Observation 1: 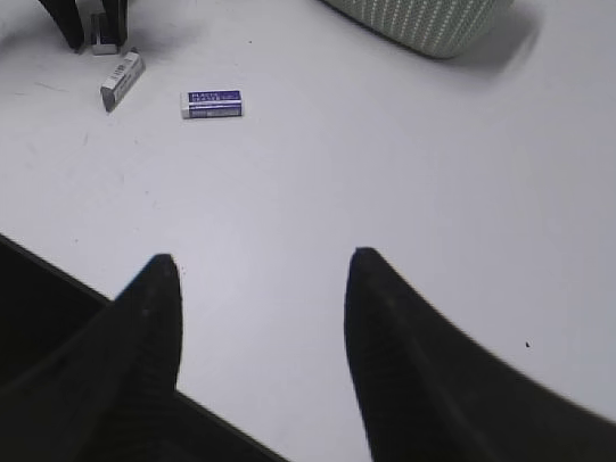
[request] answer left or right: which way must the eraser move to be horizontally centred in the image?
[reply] right
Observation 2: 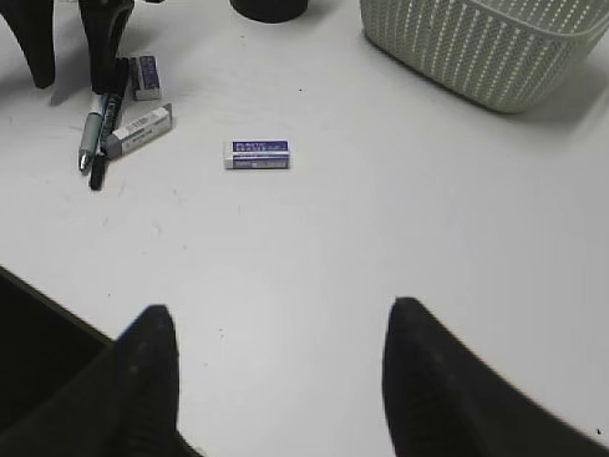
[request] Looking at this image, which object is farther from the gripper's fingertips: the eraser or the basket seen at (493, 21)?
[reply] basket
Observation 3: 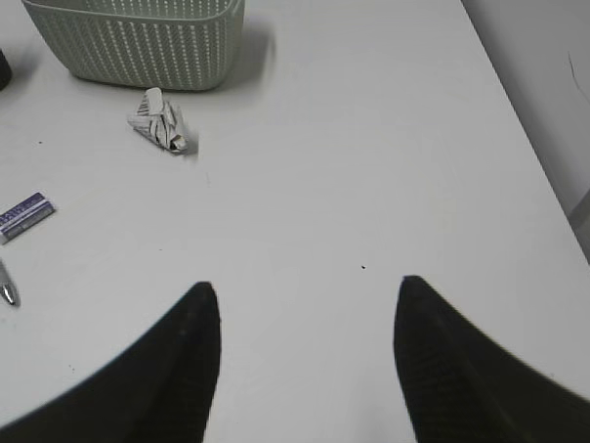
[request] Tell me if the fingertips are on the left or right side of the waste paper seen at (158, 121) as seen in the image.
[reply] right
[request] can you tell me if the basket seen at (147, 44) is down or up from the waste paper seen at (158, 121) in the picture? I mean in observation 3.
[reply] up
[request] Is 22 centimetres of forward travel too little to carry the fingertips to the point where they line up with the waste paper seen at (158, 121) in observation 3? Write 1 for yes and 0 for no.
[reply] 1
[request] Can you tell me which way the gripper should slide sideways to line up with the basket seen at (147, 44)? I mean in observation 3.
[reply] left
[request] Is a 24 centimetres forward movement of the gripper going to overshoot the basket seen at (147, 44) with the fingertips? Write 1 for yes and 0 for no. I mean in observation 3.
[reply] 0
